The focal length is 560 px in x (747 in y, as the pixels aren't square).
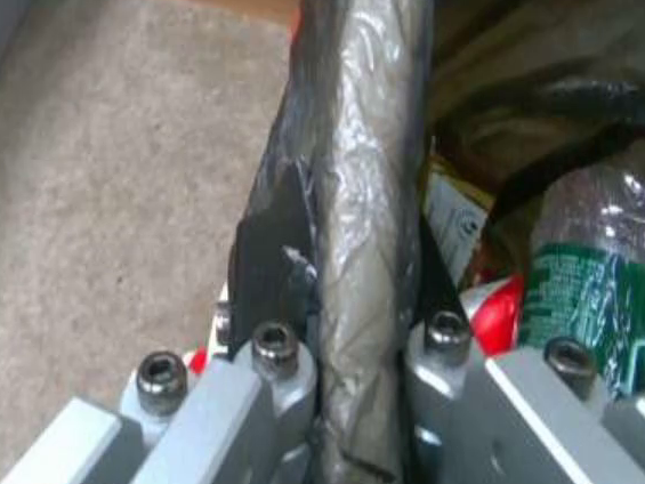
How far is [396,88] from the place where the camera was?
0.11 metres

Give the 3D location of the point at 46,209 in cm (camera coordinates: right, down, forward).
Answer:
(-30.3, -2.6, 57.8)

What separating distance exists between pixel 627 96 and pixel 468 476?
0.17m

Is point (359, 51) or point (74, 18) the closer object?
point (359, 51)

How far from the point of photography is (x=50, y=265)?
0.55 metres

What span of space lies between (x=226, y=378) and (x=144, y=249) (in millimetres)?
512

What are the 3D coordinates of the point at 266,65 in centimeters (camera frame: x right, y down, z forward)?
(-7.0, -16.4, 68.2)

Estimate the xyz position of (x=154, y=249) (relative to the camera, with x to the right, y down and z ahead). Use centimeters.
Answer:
(-17.6, 0.6, 56.8)

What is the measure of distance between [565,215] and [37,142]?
57.1cm

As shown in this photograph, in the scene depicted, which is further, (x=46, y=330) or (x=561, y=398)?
(x=46, y=330)

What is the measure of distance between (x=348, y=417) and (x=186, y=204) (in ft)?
1.72

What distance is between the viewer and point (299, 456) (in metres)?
0.10

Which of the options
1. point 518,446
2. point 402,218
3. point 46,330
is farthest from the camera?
point 46,330

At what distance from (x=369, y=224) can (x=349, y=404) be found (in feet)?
0.08

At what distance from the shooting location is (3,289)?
53.4 centimetres

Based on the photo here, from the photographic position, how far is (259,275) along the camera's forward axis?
0.11 metres

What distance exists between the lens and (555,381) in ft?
0.28

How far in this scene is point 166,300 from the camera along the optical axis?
54.4 cm

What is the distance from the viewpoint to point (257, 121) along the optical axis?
2.114ft

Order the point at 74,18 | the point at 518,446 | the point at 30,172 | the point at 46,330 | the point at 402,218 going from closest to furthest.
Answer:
the point at 518,446, the point at 402,218, the point at 46,330, the point at 30,172, the point at 74,18

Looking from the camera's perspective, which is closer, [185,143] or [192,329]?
[192,329]

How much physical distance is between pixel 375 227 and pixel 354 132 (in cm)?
1.4

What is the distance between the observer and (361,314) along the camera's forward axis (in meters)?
0.10
